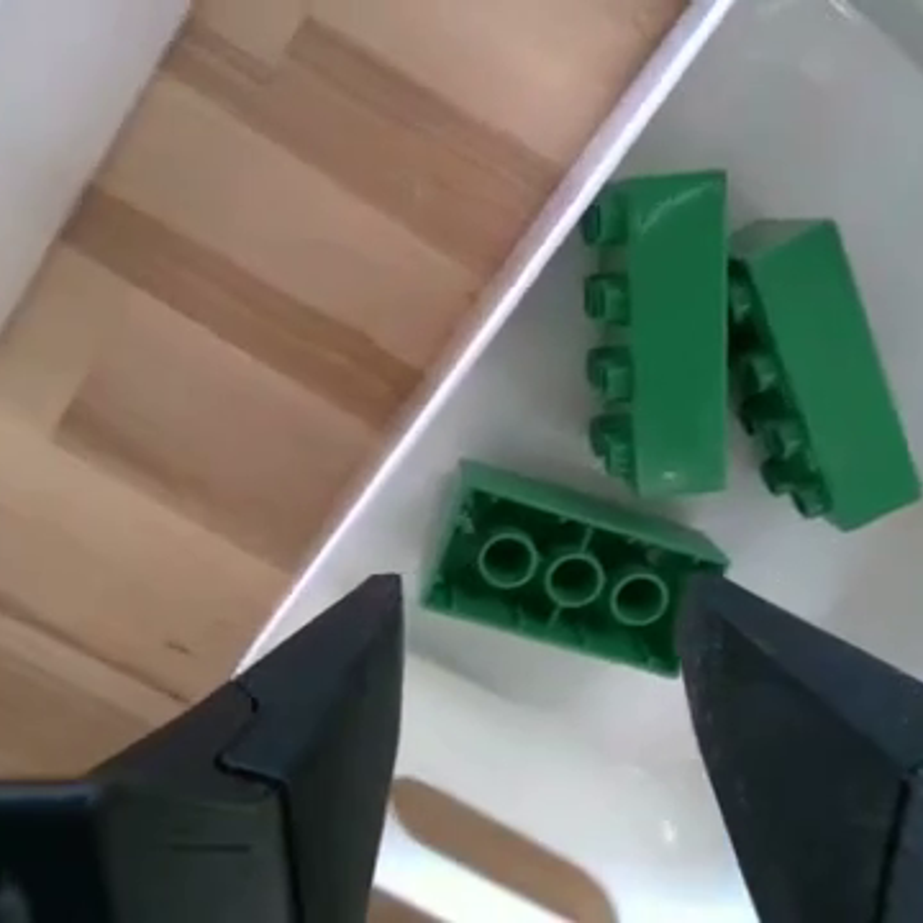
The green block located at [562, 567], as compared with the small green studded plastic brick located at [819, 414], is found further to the left in the image.
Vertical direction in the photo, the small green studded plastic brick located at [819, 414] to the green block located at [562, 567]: down.
